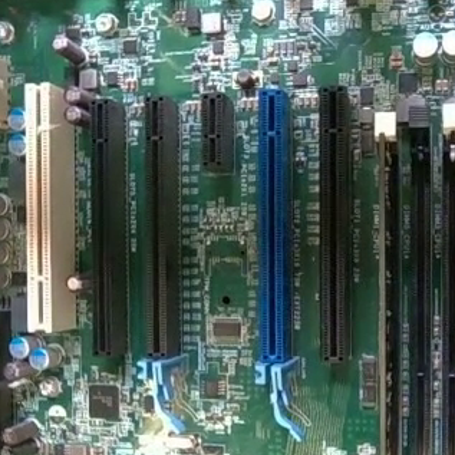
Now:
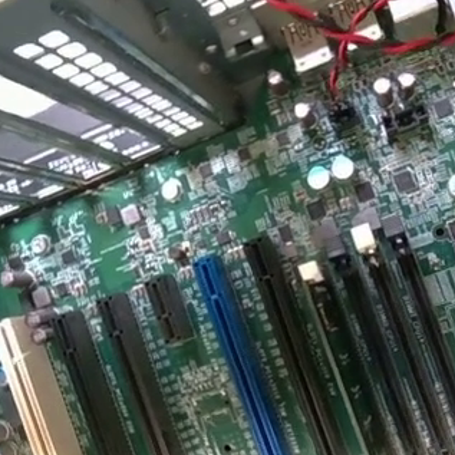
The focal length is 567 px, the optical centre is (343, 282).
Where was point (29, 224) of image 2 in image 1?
[100, 0]
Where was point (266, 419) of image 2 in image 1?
[279, 282]
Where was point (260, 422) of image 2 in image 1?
[272, 283]
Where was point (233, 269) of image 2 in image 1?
[298, 115]
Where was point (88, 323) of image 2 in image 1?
[127, 123]
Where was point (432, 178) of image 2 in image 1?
out of view
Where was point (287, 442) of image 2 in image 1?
[291, 315]
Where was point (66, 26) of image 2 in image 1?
out of view
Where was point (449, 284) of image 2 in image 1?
out of view
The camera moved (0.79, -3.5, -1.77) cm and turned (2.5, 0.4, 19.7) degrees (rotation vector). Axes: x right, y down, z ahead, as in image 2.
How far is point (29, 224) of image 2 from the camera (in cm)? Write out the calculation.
Match in image 1: (100, 0)
Lens distortion: small
With the camera's turn undone = (100, 0) rotated by (-2.5, -0.4, -19.7) degrees = (24, 126)
Disparity in y = 126 − 224 = -98 px
Pixels from centre = 126 − 282 = -156 px
Depth = (focal length × move down − pixels from centre × move ahead) ÷ disparity = (567 × (-3.5) − (-156) × (-1.77)) ÷ (-98) = (-1984.5 − 276.12) ÷ (-98) = -2260.62 ÷ (-98) = 23.1 cm
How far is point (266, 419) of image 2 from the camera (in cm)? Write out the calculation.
Match in image 1: (279, 282)
Lens distortion: small
With the camera's turn undone = (279, 282) rotated by (-2.5, -0.4, -19.7) degrees = (283, 329)
Disparity in y = 329 − 419 = -90 px
Pixels from centre = 329 − 282 = 47 px
Depth = (focal length × move down − pixels from centre × move ahead) ÷ disparity = (567 × (-3.5) − 47 × (-1.77)) ÷ (-90) = (-1984.5 − (-83.19)) ÷ (-90) = -1901.31 ÷ (-90) = 21.1 cm
